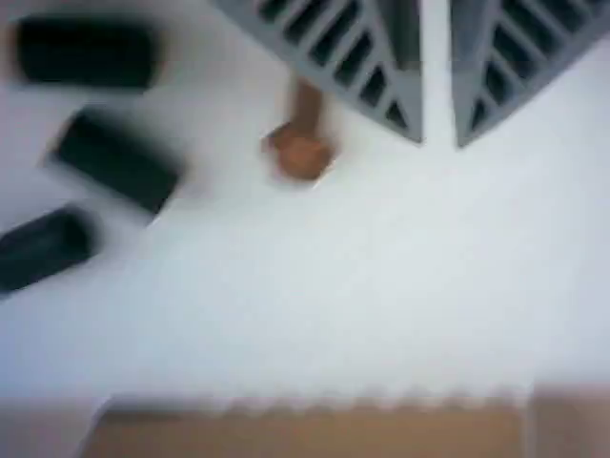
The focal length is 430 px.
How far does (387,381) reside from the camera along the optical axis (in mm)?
215

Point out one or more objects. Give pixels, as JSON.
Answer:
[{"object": "copper bolt", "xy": [300, 153]}]
